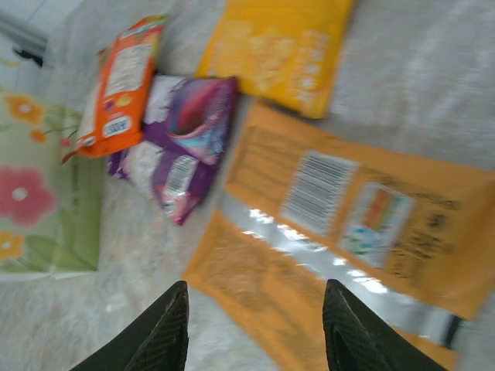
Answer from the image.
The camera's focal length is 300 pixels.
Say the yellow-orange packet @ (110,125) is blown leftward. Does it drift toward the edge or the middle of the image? The edge
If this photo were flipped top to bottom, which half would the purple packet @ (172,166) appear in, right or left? Left
